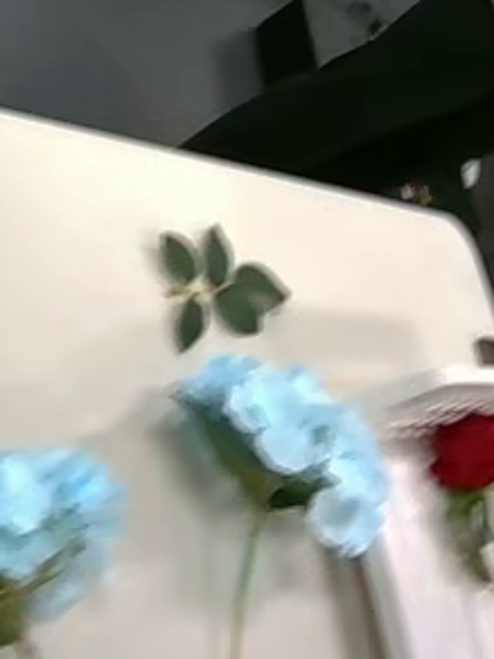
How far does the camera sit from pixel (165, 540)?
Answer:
23.8 inches.
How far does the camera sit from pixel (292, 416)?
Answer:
24.0 inches.
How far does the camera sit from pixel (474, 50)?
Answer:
48.8 inches.
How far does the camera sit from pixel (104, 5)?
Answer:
76.6 inches.
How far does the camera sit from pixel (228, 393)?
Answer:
23.2 inches.
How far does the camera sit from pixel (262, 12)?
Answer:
97.8 inches.
